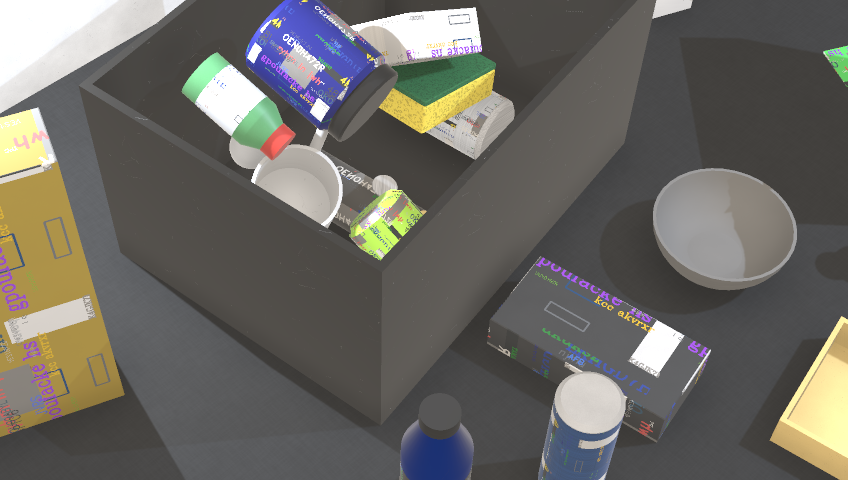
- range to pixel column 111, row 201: 1163 millimetres
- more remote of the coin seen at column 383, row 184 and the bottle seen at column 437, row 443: the coin
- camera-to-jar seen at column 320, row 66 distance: 1089 millimetres
